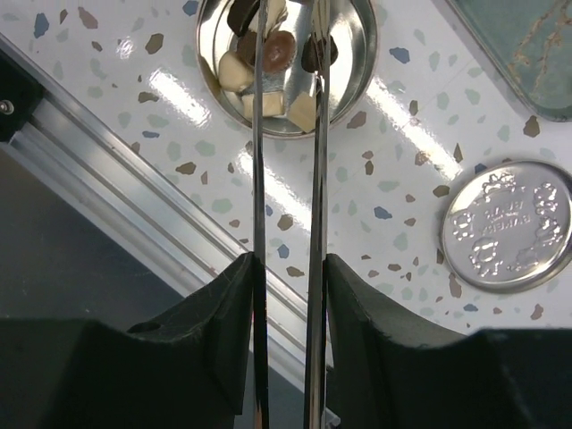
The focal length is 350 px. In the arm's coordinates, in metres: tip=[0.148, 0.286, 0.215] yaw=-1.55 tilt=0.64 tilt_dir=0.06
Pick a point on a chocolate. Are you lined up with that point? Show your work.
Chocolate: at (279, 51)
Where the gripper would land, going straight down: (298, 190)
Offset right in the image ≈ -0.016 m
Offset up in the image ≈ 0.119 m
Image right, in the arm's axes = (cos(yaw), sin(yaw)) = (cos(-1.55), sin(-1.55)) = (0.021, -1.000)
Image up, in the arm's axes = (-sin(yaw), cos(yaw)) = (1.000, 0.021)
Move = offset right × image right + offset up × image up = -0.016 × (0.021, -1.000) + 0.119 × (1.000, 0.021) = (0.119, 0.018) m
Goal = tip + move = (0.148, 0.286) + (0.119, 0.018) = (0.267, 0.304) m
Distance to move = √(0.119² + 0.018²) = 0.120 m
Lined up (within 0.02 m)? 0.120 ≥ 0.02, so no
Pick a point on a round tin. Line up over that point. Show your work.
Round tin: at (505, 232)
Where the gripper would land, going straight down: (298, 190)
Offset right in the image ≈ 0.208 m
Offset up in the image ≈ -0.042 m
Image right, in the arm's axes = (cos(yaw), sin(yaw)) = (cos(-1.55), sin(-1.55)) = (0.021, -1.000)
Image up, in the arm's axes = (-sin(yaw), cos(yaw)) = (1.000, 0.021)
Move = offset right × image right + offset up × image up = 0.208 × (0.021, -1.000) + (-0.042) × (1.000, 0.021) = (-0.038, -0.209) m
Goal = tip + move = (0.148, 0.286) + (-0.038, -0.209) = (0.110, 0.077) m
Distance to move = √((-0.038)² + (-0.209)²) = 0.212 m
Lined up to begin with (within 0.02 m)? 0.212 ≥ 0.02, so no
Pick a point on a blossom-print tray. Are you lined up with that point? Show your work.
Blossom-print tray: at (525, 35)
Where the gripper would land, going straight down: (298, 190)
Offset right in the image ≈ 0.193 m
Offset up in the image ≈ 0.136 m
Image right, in the arm's axes = (cos(yaw), sin(yaw)) = (cos(-1.55), sin(-1.55)) = (0.021, -1.000)
Image up, in the arm's axes = (-sin(yaw), cos(yaw)) = (1.000, 0.021)
Move = offset right × image right + offset up × image up = 0.193 × (0.021, -1.000) + 0.136 × (1.000, 0.021) = (0.140, -0.190) m
Goal = tip + move = (0.148, 0.286) + (0.140, -0.190) = (0.288, 0.096) m
Distance to move = √(0.140² + (-0.190)²) = 0.236 m
Lined up (within 0.02 m)? 0.236 ≥ 0.02, so no
